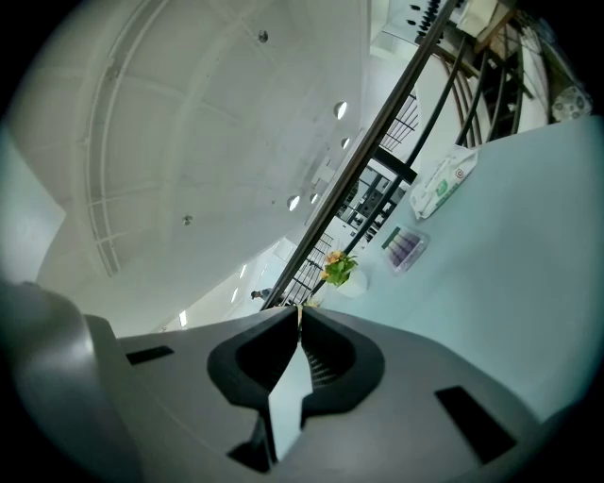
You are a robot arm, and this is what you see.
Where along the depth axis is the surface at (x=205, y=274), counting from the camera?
It's roughly 289.1 centimeters from the lens.
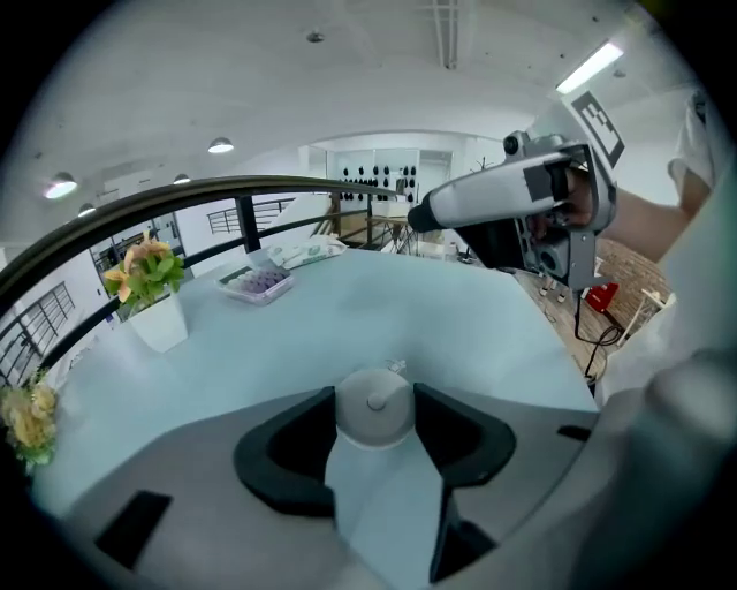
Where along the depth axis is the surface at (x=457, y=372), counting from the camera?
It's roughly 16.0 centimeters from the lens.
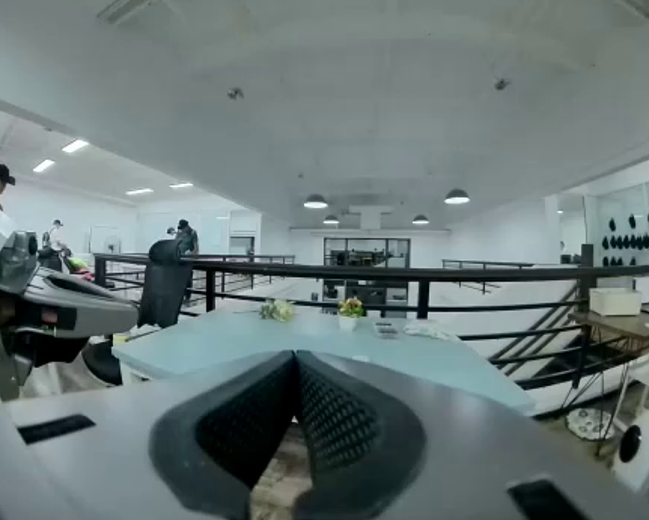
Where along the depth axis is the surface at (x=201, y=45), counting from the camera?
It's roughly 167.1 centimeters from the lens.
